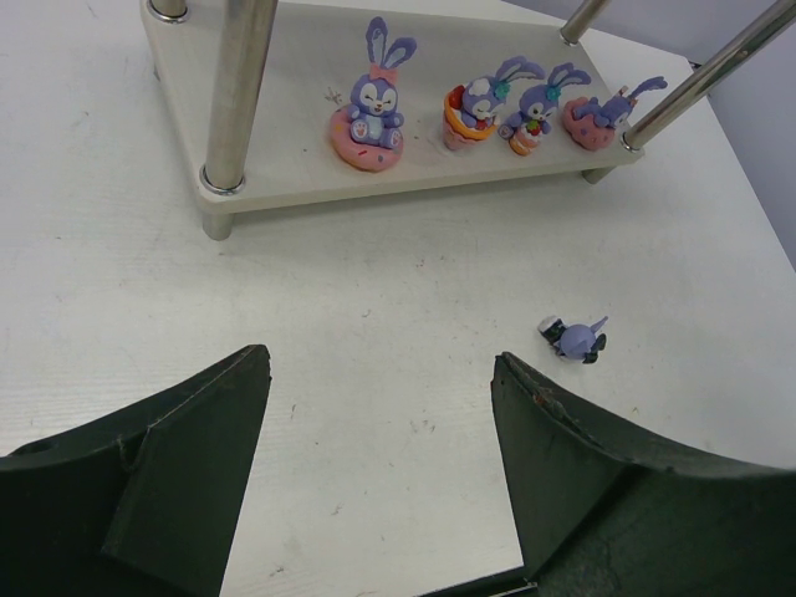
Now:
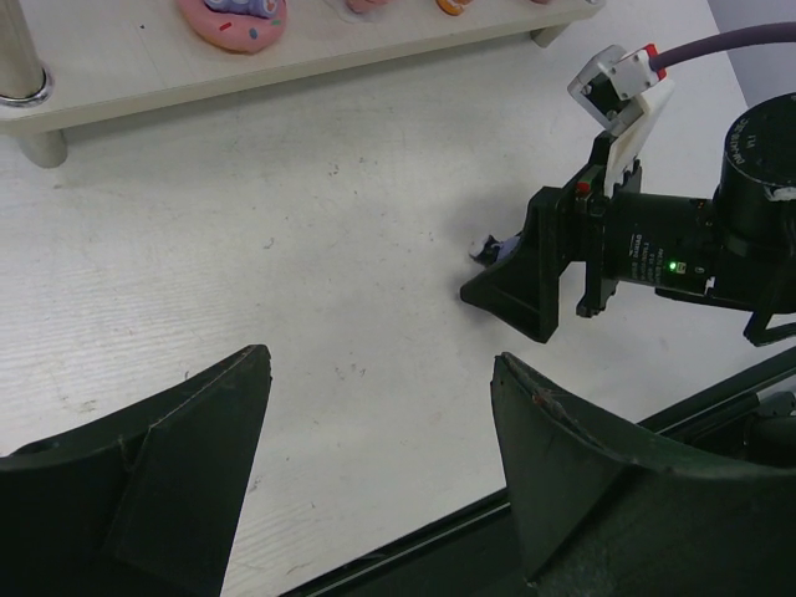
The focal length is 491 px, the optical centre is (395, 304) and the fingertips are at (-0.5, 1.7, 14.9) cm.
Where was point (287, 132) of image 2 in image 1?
[387, 231]
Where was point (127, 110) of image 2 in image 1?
[287, 203]
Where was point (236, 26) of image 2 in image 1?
[370, 153]
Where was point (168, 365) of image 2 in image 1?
[281, 397]
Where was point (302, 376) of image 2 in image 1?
[384, 423]
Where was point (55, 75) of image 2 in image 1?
[247, 177]
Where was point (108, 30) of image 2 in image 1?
[283, 151]
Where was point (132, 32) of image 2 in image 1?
[298, 153]
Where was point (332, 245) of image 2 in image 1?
[415, 321]
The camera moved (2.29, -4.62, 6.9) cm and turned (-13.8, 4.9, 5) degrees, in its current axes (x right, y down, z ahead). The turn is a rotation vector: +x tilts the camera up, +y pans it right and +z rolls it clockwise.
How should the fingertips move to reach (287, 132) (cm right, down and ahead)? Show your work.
Match in image 1: (387, 231)
Lens distortion: small
With the camera's turn undone = (387, 231) rotated by (13.8, -4.9, -5) degrees = (330, 105)
Disparity in x = 330 - 287 = 43 px
Pixels from centre = 330 - 395 = -65 px
Depth = (focal length * move right - pixels from centre * move ahead) / disparity = (491 * 2.29 - (-65) * 6.9) / 43 = (1124.39 - (-448.5)) / 43 = 1572.89 / 43 = 36.6 cm
Right of the camera = (x - centre x) * depth / focal length = (287 - 395) * 36.6 / 491 = -8.1 cm
Down from the camera = (y - centre y) * depth / focal length = (132 - 304) * 36.6 / 491 = -12.8 cm
From the fingertips = (right, down, depth) - fingertips = (-8.1, -12.8, 36.6) - (-0.5, 1.7, 14.9) = (-7.6, -14.5, 21.7) cm
Would the fingertips close on that exact spot? no
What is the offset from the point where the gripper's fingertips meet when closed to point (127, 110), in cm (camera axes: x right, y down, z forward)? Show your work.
Match in image 1: (287, 203)
Lens distortion: small
With the camera's turn undone = (287, 203) rotated by (13.8, -4.9, -5) degrees = (216, 80)
Disparity in x = 216 - 127 = 89 px
Pixels from centre = 216 - 395 = -179 px
Depth = (focal length * move right - pixels from centre * move ahead) / disparity = (491 * 2.29 - (-179) * 6.9) / 89 = (1124.39 - (-1235.1)) / 89 = 2359.49 / 89 = 26.5 cm
Right of the camera ~ -14.7 cm
Down from the camera ~ -10.6 cm
From the fingertips = (right, down, depth) - fingertips = (-14.7, -10.6, 26.5) - (-0.5, 1.7, 14.9) = (-14.2, -12.3, 11.6) cm
Would the fingertips close on that exact spot? no
